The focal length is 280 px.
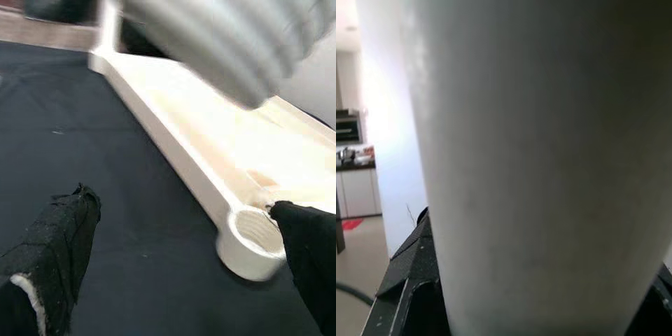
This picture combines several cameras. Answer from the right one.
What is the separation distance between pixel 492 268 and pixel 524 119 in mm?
31

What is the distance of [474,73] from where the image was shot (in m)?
0.042

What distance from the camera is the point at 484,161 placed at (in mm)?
47

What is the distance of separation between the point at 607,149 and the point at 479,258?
3.2cm

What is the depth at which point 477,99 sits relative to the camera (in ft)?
0.142

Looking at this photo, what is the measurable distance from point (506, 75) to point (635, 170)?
25mm

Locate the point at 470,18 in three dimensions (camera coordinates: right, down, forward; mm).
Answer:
(-5, -21, 39)

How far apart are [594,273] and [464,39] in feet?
0.155

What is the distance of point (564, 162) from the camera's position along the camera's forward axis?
1.76 inches

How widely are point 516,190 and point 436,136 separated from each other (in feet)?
0.056

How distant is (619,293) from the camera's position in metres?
0.060

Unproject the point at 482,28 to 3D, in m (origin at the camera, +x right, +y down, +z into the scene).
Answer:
(-0.003, -0.020, 0.040)

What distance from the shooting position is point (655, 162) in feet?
0.150

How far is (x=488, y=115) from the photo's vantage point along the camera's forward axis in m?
0.044

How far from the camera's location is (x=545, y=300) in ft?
0.193

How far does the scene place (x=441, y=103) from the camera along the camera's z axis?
4.6cm

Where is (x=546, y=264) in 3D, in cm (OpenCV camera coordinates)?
(0.8, 1.8, 5.4)

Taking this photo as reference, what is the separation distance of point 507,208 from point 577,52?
2.7 centimetres
